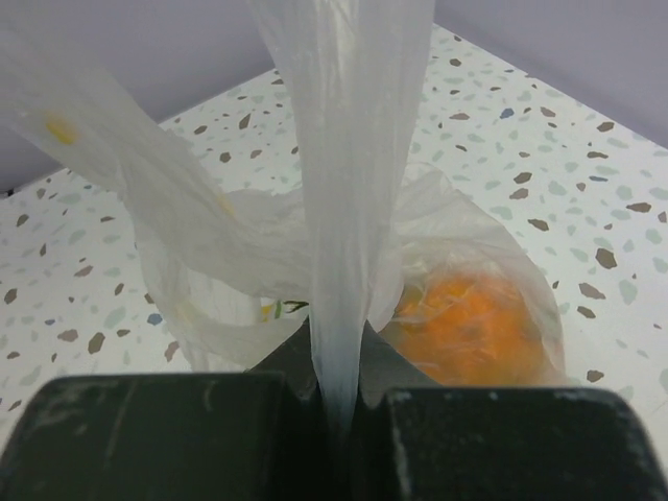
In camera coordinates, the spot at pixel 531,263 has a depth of 0.36 metres.
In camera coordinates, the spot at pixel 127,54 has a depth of 0.55 metres.
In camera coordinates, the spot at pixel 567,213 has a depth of 0.38 metres.
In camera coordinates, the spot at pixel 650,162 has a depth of 0.40 metres.
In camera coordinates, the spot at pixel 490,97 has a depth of 0.49 metres.
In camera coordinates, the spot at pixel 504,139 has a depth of 0.45 metres.
